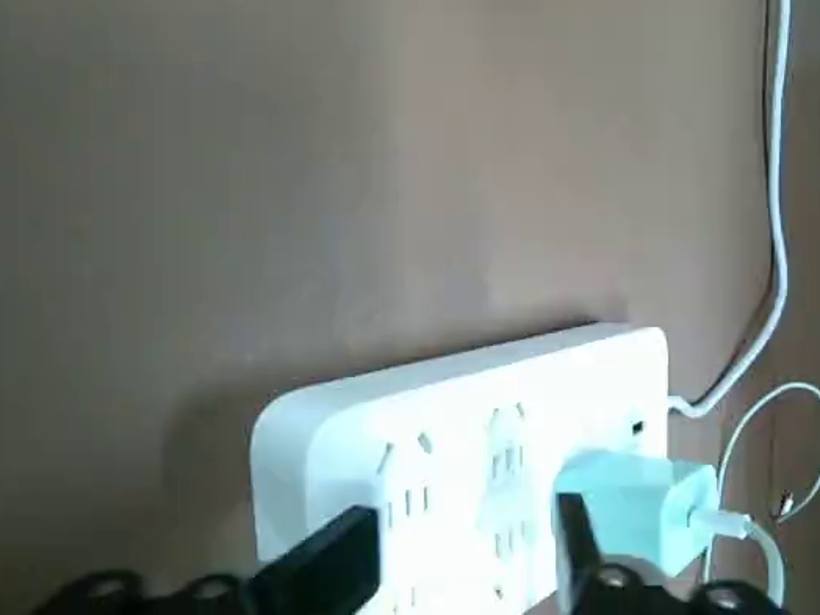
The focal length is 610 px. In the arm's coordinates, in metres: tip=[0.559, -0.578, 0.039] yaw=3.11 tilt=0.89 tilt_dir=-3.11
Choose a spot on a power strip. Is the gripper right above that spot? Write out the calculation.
Power strip: pixel (479, 456)
Where the gripper would land: (421, 505)
Gap right in the picture ≈ 0.024 m
Gap up in the picture ≈ 0.009 m
Picture right, in the arm's axes = (cos(yaw), sin(yaw)) = (cos(3.11), sin(3.11)) = (-1.000, 0.032)
Picture up, in the arm's axes = (-sin(yaw), cos(yaw)) = (-0.032, -1.000)
Move = gap right × picture right + gap up × picture up = 0.024 × (-1.000, 0.032) + 0.009 × (-0.032, -1.000) = (-0.024, -0.008) m
New position = tip + move = (0.559, -0.578) + (-0.024, -0.008) = (0.535, -0.586) m
Distance to move = √((-0.024)² + (-0.008)²) = 0.025 m
Lined up (within 0.02 m)? 0.025 ≥ 0.02, so no
